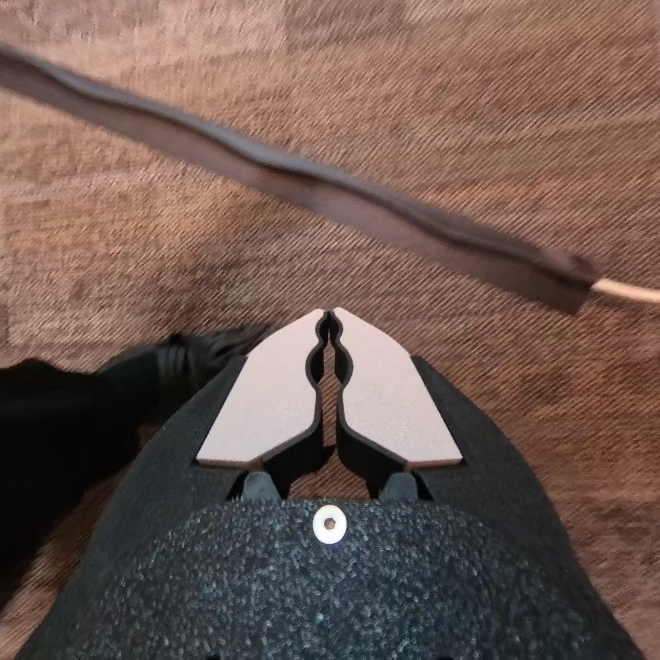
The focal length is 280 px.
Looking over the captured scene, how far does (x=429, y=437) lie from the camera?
0.07 meters

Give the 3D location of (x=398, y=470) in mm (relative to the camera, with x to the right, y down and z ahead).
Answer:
(16, 32, 64)

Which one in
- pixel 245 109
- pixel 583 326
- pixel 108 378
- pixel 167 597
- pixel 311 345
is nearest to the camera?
pixel 167 597

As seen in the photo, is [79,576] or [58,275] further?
[58,275]

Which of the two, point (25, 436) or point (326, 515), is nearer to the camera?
point (326, 515)

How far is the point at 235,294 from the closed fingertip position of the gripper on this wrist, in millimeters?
317

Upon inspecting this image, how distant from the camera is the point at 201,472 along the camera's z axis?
0.202 feet

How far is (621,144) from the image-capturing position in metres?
0.37

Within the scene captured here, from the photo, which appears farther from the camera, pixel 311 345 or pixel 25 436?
pixel 25 436

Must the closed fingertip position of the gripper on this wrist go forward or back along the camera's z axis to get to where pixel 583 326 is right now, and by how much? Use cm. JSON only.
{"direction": "forward", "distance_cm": 22.5}

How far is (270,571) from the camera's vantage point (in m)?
0.04

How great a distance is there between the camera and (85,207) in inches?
17.80

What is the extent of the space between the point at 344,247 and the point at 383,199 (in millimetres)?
87

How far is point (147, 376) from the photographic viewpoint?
349 millimetres

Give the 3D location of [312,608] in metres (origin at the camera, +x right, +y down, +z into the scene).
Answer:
(-0.002, 0.041, 0.040)

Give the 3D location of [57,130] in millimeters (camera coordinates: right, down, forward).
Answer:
(-453, -331, 460)

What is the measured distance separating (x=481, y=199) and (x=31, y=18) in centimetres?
79.9

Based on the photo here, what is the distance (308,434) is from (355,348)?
0.04m

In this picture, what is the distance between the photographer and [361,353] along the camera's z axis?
9.7 centimetres

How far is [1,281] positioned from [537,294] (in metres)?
0.84

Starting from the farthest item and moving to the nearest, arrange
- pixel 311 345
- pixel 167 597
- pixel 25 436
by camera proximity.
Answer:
pixel 25 436, pixel 311 345, pixel 167 597

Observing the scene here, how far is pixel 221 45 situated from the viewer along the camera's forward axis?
432 millimetres

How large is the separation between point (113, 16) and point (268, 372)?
2.367 ft

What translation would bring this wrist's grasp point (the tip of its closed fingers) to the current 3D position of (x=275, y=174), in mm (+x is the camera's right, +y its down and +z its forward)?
(-82, -227, 274)

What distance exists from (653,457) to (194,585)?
0.55 m

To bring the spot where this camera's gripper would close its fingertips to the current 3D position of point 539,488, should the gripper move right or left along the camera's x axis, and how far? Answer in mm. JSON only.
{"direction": "right", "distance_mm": 44}

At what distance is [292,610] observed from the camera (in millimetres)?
40
